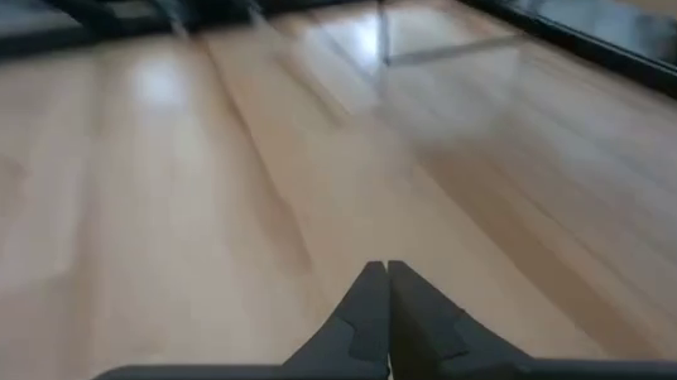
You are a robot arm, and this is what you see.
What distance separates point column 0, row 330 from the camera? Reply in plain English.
In camera coordinates, point column 0, row 330 has a depth of 9.1 in.
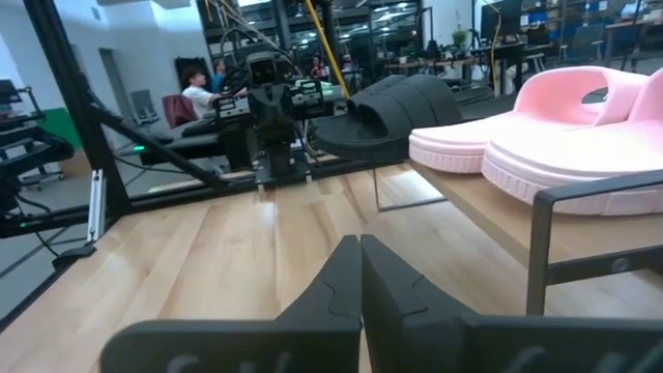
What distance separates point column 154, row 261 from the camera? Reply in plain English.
In camera coordinates, point column 154, row 261 has a depth of 20.3 in.
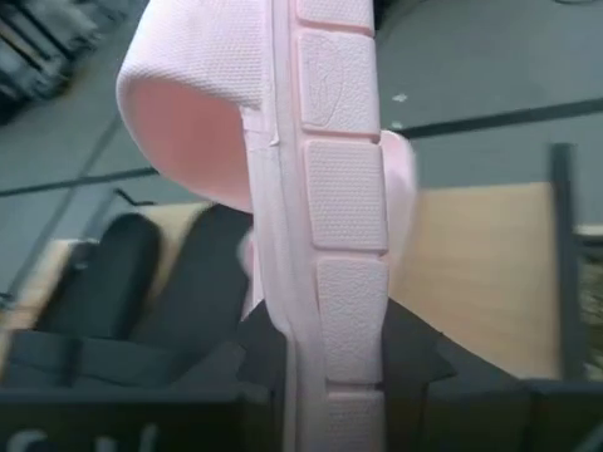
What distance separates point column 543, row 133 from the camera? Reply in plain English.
In camera coordinates, point column 543, row 133 has a depth of 47.2 in.
